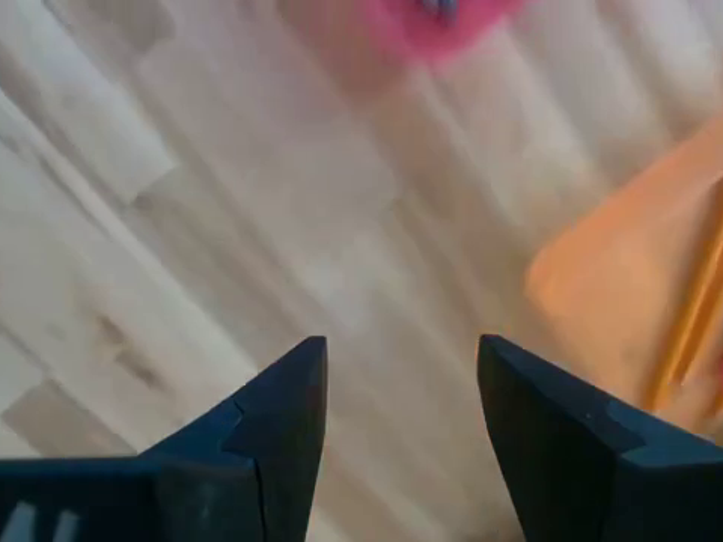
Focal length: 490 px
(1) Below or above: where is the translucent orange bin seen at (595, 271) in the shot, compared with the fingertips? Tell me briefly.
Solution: In the shot, the translucent orange bin seen at (595, 271) is above the fingertips.
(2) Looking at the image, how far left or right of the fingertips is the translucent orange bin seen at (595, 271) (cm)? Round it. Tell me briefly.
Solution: Probably 13 centimetres to the right.
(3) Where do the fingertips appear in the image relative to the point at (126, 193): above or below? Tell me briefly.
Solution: The fingertips appear below the point at (126, 193) in the image.
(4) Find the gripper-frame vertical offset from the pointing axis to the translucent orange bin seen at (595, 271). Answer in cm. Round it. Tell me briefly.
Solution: Go 5 centimetres down.
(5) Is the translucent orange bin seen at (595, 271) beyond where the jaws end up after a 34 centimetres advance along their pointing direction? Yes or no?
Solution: no
